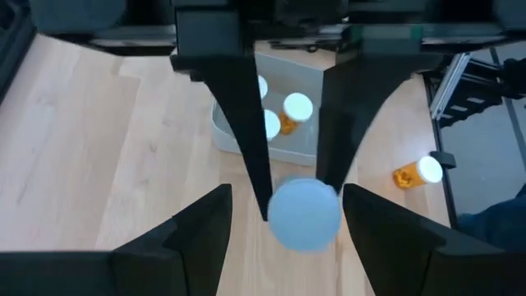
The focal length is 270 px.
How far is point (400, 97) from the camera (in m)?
0.552
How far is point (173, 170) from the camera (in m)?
0.381
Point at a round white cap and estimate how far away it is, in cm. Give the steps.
Location: (298, 107)
Opposite edges: (283, 107), (312, 107)
Apparent size = 312 - 283 = 29 px
Actual size ≈ 4.4 cm
Distance = focal length * actual size / apparent size = 270 * 4.4 / 29 = 41.0 cm
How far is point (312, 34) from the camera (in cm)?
10.8
